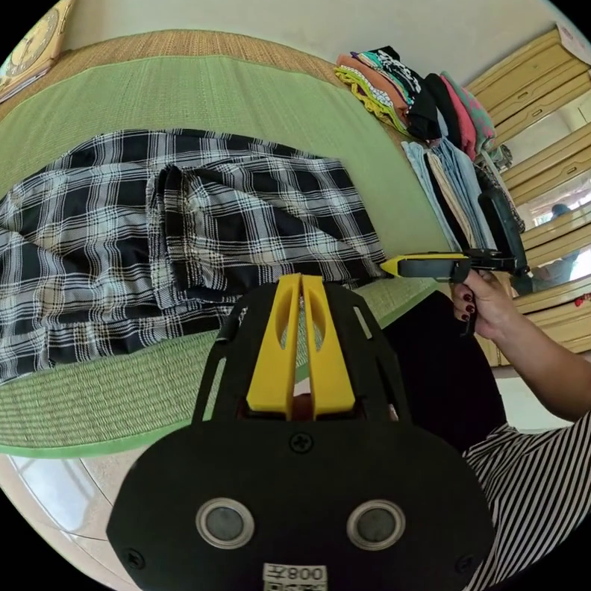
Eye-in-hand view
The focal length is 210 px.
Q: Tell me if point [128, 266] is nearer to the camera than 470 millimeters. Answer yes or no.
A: yes
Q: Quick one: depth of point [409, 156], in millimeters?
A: Looks like 569 millimeters.
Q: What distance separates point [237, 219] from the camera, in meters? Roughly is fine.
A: Approximately 0.26 meters.
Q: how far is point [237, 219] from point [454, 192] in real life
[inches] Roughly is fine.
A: Roughly 25 inches in a straight line.
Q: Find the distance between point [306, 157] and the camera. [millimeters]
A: I'd say 346 millimeters.
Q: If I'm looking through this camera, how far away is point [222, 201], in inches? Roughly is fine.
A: I'd say 10 inches.
